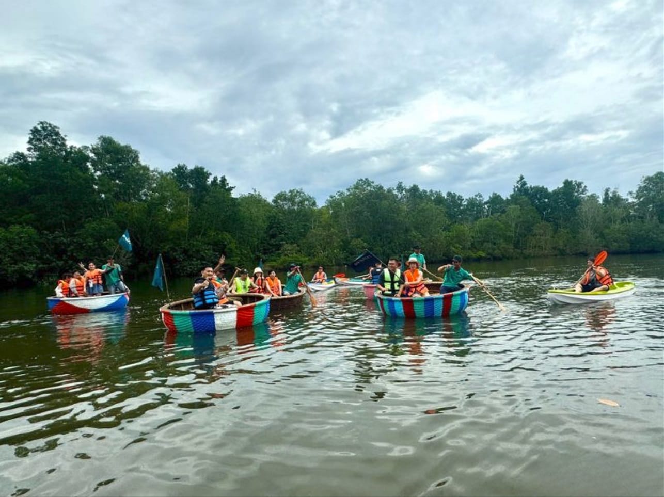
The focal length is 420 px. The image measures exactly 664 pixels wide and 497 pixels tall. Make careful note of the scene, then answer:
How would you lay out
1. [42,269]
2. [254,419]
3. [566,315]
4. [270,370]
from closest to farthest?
[254,419], [270,370], [566,315], [42,269]

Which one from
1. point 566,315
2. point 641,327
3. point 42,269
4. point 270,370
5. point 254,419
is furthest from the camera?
point 42,269

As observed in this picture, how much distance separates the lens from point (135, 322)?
42.2 ft

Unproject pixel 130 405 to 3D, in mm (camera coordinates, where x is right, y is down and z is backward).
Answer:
(-2688, 2098, -5566)

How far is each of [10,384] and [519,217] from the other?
255 feet

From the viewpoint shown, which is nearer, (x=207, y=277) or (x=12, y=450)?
(x=12, y=450)

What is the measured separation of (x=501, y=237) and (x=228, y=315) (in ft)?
219

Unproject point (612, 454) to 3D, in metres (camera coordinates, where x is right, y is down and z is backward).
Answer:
(2.61, 1.92, -3.87)

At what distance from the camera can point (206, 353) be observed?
8336 mm

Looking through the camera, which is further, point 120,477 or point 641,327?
point 641,327

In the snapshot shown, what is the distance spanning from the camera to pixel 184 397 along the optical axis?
5.79 meters

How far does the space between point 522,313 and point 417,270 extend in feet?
10.5

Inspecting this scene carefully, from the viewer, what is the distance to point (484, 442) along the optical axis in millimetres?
4203

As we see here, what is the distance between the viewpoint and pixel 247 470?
3840mm

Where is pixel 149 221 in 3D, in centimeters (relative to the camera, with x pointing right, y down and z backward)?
(-1941, -291, -4428)

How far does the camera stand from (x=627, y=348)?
24.8 feet

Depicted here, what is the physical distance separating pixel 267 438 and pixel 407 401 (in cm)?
187

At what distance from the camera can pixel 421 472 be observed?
3.71 m

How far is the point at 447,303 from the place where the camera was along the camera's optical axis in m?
11.4

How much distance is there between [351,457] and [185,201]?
176 ft

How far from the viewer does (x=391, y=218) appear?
59.8 metres

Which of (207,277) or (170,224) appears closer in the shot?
(207,277)

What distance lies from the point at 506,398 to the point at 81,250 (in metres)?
41.1
